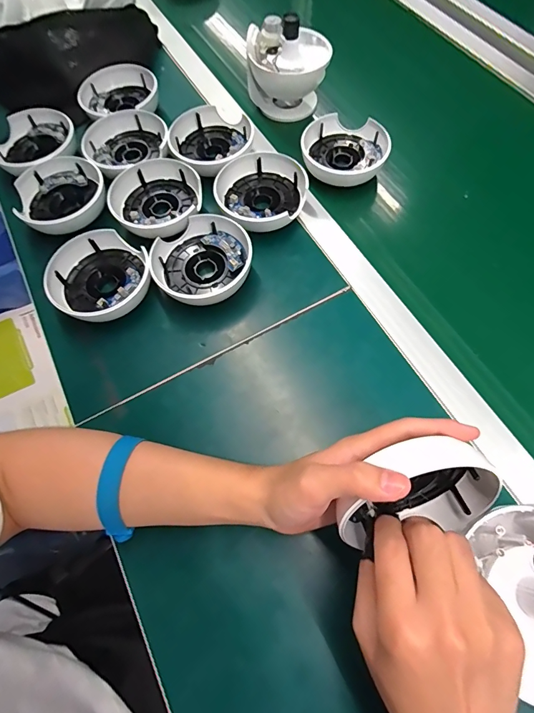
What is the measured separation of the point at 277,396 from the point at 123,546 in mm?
200

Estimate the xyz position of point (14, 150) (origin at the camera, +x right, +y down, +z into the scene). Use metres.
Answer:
(-0.366, -0.297, 0.548)

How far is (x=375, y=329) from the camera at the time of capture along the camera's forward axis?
43.1 cm

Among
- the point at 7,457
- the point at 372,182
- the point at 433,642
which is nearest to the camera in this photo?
the point at 433,642

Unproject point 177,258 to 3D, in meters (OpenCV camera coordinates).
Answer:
(-0.111, -0.122, 0.470)

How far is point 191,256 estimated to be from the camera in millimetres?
467

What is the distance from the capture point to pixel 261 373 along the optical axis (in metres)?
0.416

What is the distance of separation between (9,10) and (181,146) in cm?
37.4

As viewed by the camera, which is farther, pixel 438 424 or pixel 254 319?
pixel 254 319

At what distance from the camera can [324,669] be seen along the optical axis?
30.5 cm

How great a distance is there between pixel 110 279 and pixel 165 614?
36.3 centimetres

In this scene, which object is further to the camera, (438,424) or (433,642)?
(438,424)

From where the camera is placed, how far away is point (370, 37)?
1.043m

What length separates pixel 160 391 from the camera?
411 millimetres

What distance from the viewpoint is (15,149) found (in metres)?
0.548

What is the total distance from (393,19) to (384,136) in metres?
0.809

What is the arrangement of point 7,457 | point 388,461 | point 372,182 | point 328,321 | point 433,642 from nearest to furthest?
point 433,642, point 388,461, point 7,457, point 328,321, point 372,182

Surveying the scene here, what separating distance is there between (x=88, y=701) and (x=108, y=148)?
0.641 meters

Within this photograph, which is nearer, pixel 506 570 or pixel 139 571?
pixel 506 570

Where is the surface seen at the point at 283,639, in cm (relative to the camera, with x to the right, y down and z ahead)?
(1.4, 23.3, 31.2)

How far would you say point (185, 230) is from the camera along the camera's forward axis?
47.5cm

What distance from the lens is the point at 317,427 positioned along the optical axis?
0.393m

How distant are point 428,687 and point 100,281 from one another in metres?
0.471
